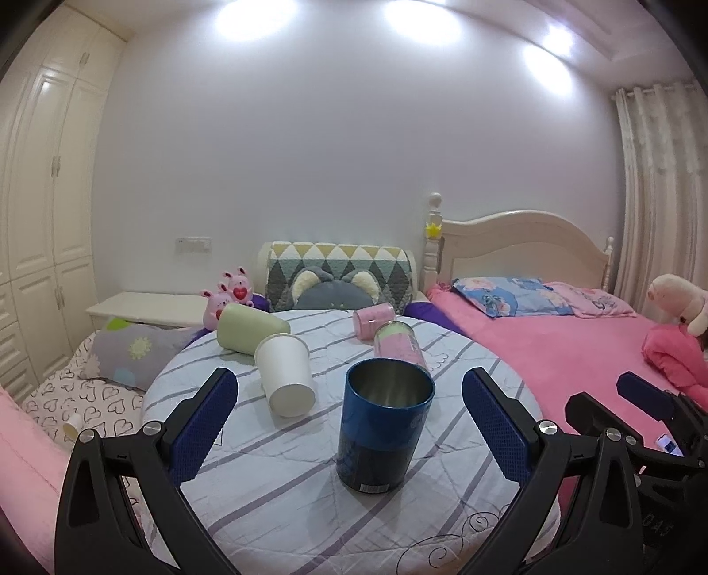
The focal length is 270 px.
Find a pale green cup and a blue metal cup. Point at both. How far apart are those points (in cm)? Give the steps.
Pale green cup: pixel (247, 328), depth ≈ 39.2 cm
Blue metal cup: pixel (383, 424), depth ≈ 16.3 cm
Offset in the image plane ≈ 17.8 cm
Depth offset = 39.2 - 16.3 = 22.9 cm
Distance = √(offset in the image plane² + depth offset²) = √(17.8² + 22.9²) = 29.0 cm
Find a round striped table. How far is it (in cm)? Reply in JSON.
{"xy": [275, 499], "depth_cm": 17.1}
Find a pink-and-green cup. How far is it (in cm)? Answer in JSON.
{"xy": [398, 342], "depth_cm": 35.3}
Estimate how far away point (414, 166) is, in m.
1.279
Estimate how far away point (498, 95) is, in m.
1.148
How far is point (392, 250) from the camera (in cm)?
133.6
